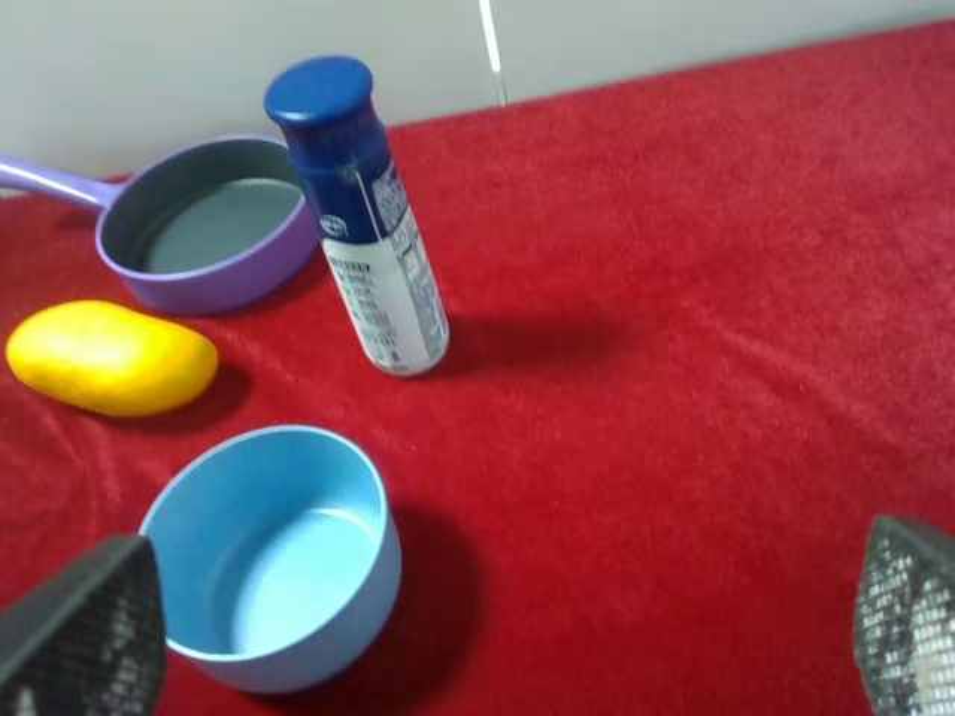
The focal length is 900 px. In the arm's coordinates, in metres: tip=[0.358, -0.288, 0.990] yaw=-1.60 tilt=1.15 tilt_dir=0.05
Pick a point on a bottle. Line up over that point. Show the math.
Bottle: pixel (320, 105)
Going straight down, the gripper lands: below the image
Error right in the image ≈ -0.085 m
Error up in the image ≈ 0.286 m
Image right, in the arm's axes = (cos(yaw), sin(yaw)) = (cos(-1.60), sin(-1.60)) = (-0.029, -1.000)
Image up, in the arm's axes = (-sin(yaw), cos(yaw)) = (1.000, -0.029)
Move = error right × image right + error up × image up = -0.085 × (-0.029, -1.000) + 0.286 × (1.000, -0.029) = (0.288, 0.077) m
Goal = tip + move = (0.358, -0.288) + (0.288, 0.077) = (0.646, -0.211) m
Length of the move = √(0.288² + 0.077²) = 0.298 m
Lined up to begin with (within 0.02 m)? 0.298 ≥ 0.02, so no
